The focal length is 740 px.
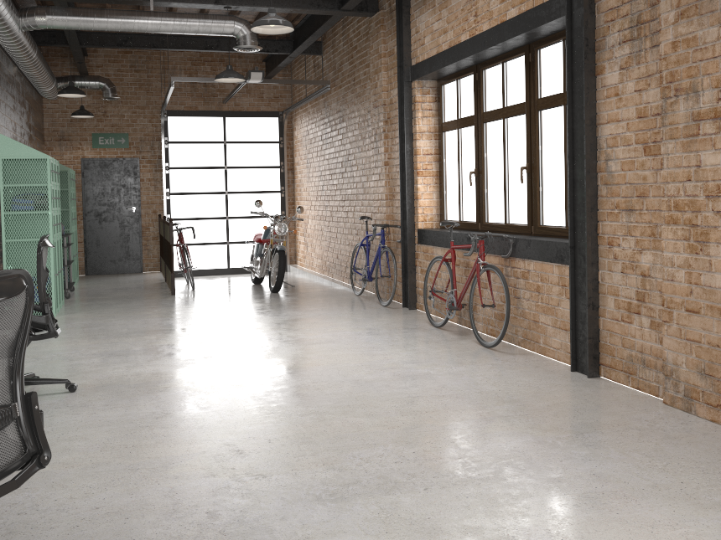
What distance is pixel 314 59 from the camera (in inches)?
482

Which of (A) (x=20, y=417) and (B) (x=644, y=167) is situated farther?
(B) (x=644, y=167)

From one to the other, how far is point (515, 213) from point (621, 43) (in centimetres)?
222

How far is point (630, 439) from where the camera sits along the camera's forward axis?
12.8 feet

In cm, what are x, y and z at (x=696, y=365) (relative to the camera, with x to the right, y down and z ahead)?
(189, 53, 423)

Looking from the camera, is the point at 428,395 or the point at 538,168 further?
the point at 538,168

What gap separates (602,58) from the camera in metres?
4.91

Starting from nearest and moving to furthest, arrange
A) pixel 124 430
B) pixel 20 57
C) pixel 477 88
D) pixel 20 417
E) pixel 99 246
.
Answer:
pixel 20 417 → pixel 124 430 → pixel 477 88 → pixel 20 57 → pixel 99 246

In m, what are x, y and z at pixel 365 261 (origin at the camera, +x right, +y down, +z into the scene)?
(0.07, -0.11, 9.38)

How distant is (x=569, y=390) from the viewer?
487 centimetres

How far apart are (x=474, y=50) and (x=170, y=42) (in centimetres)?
604

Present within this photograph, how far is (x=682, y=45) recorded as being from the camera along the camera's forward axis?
4.13 meters

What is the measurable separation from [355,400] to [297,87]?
9835mm

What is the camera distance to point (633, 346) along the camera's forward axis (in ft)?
15.8

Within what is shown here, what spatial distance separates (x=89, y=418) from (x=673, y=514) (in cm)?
322

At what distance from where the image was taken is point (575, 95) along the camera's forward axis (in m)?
5.15

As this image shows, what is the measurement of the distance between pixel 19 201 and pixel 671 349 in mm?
6985

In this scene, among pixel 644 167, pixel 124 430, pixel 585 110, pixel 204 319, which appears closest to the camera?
pixel 124 430

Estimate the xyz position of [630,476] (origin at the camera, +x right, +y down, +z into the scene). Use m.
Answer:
(1.21, 0.93, 3.41)

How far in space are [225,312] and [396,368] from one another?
346cm

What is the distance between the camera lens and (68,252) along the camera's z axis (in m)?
11.7

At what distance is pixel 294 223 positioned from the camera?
14.3 meters
